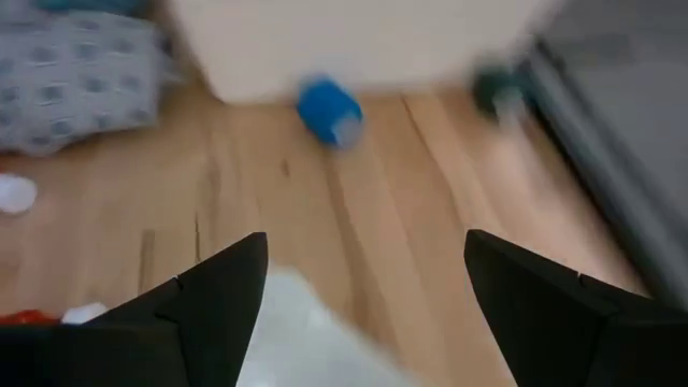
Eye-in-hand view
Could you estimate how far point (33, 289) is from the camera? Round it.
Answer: Roughly 26 centimeters.
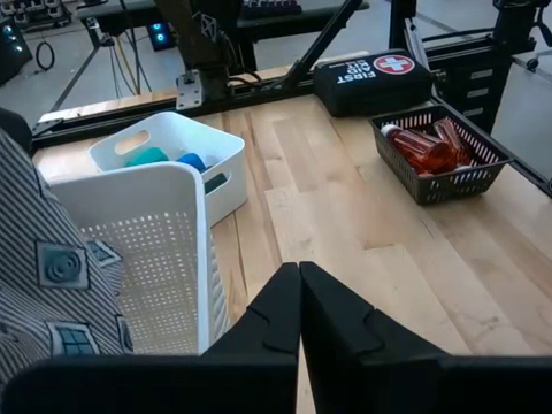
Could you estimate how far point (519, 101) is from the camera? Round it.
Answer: Roughly 253 centimeters.
